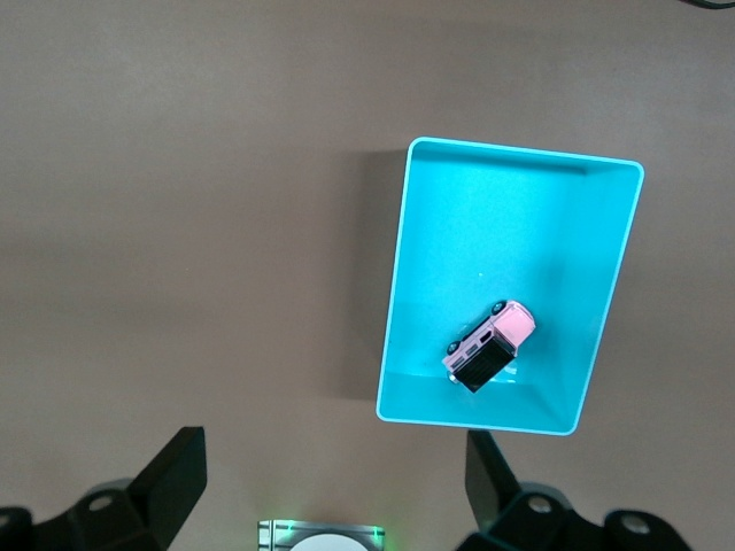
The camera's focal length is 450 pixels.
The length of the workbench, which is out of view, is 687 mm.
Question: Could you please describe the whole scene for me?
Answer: A bright blue rectangular container sits on a plain greyish-brown surface, with a small pink and black toy car inside it. Two black gripper fingers reach in from the bottom edge, with a partly visible device with a white rounded part between them. A bit of dark cable shows in the top right corner.

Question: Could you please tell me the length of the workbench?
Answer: 687 mm

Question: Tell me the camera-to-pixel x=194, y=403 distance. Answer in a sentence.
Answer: The depth is 0.614 m.

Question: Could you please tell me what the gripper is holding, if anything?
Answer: The gripper's fingers are open and not holding anything.

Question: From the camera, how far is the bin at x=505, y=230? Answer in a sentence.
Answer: I'd say 0.552 m.

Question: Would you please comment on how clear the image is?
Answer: The image is reasonably clear, with the main objects easy to make out.

